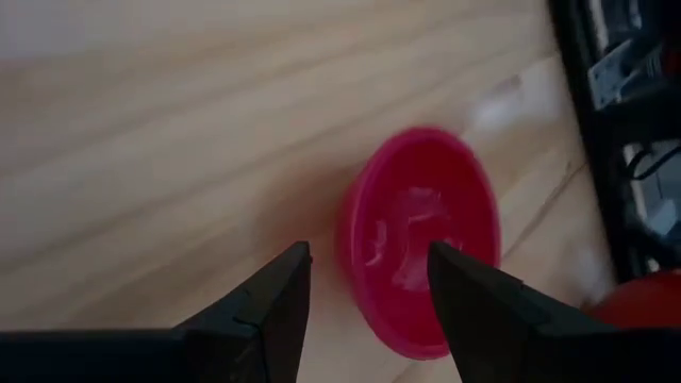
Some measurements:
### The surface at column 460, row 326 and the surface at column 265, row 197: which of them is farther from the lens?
The surface at column 265, row 197.

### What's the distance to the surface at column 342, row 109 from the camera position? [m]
Around 0.214 meters.

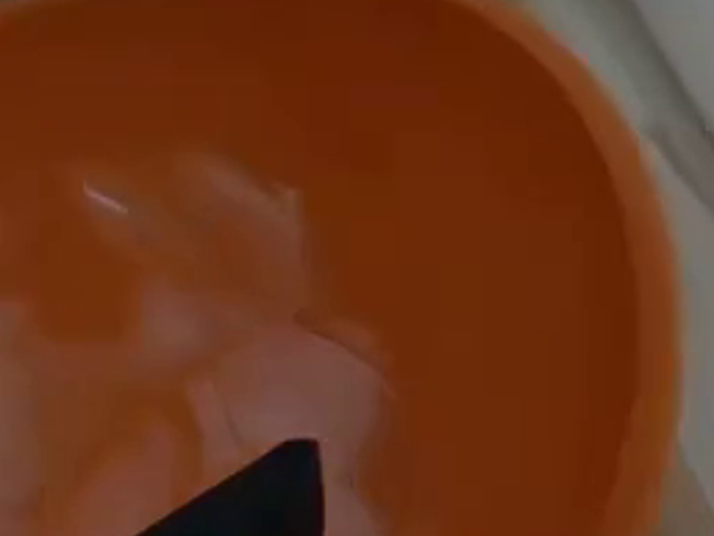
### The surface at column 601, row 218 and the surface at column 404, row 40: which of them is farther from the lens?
The surface at column 404, row 40.

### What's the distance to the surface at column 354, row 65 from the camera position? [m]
Around 0.224 meters.

